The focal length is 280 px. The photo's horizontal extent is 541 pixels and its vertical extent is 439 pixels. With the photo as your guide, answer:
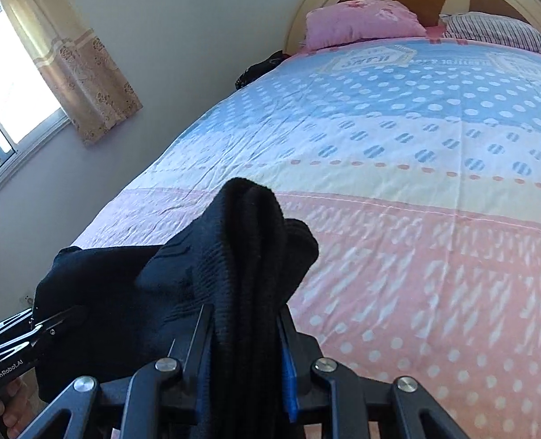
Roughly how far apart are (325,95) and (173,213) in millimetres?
460

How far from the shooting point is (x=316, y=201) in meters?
0.337

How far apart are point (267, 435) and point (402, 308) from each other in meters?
0.160

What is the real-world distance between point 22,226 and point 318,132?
1434 mm

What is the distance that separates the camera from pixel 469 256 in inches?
8.06

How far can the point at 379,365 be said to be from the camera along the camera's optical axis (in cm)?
17.4

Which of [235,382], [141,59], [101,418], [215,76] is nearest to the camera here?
[101,418]

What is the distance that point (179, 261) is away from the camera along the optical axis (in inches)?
6.27

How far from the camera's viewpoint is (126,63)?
1278 millimetres

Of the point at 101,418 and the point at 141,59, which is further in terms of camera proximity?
the point at 141,59

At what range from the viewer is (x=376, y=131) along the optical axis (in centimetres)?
40.5

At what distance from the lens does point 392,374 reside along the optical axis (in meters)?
0.164

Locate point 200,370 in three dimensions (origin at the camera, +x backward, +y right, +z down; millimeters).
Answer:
(-73, -21, 46)

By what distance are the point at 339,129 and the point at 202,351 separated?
442 mm

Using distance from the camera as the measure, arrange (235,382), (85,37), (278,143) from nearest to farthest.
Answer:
(235,382) → (278,143) → (85,37)

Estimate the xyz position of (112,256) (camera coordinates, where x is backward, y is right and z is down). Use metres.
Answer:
(-0.209, -0.136, 0.030)

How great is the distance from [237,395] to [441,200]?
28.4cm

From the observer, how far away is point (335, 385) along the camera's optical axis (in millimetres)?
67

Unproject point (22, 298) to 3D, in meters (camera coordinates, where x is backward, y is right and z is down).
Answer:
(-0.972, -1.306, 0.394)

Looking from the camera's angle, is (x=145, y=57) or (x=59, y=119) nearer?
(x=59, y=119)

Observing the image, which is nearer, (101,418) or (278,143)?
(101,418)

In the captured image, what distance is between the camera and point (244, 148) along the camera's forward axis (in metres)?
0.543

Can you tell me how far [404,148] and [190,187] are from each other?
37.9cm
